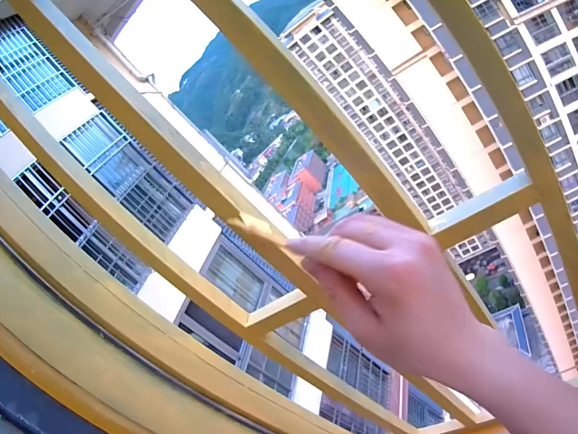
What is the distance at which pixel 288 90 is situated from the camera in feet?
0.809

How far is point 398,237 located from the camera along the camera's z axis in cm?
21.3

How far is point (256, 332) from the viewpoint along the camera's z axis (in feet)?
1.382

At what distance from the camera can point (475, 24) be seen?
0.188m

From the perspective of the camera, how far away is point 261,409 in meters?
0.506

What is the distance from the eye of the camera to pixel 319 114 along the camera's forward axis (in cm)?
25.3

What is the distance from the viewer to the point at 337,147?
0.867ft

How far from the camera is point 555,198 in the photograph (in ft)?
0.784
